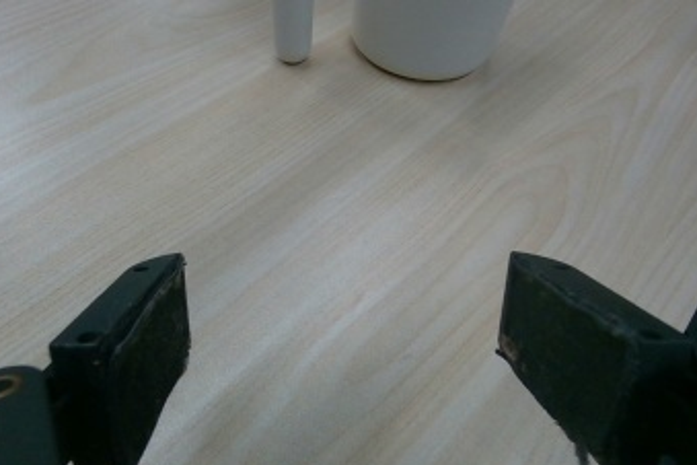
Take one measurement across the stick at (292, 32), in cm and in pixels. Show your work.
Actual size ≈ 1.7 cm
Edges: (274, 32), (311, 32)
Size in pixels = 311 − 274 = 37 px
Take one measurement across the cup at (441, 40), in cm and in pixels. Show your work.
Actual size ≈ 6.6 cm
Edges: (354, 40), (496, 40)
Size in pixels = 496 − 354 = 142 px
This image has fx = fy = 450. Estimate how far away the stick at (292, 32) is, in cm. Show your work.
Distance from the camera = focal length × actual size / size in pixels = 450 × 1.7 / 37 = 20.7 cm
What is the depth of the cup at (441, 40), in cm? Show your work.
Distance from the camera = focal length × actual size / size in pixels = 450 × 6.6 / 142 = 20.9 cm
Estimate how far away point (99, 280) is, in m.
0.145
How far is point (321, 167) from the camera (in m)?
0.178
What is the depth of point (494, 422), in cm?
12.6
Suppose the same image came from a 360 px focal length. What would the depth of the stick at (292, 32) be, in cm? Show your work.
Distance from the camera = focal length × actual size / size in pixels = 360 × 1.7 / 37 = 16.5 cm
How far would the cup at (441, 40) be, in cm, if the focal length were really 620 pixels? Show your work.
Distance from the camera = focal length × actual size / size in pixels = 620 × 6.6 / 142 = 28.8 cm
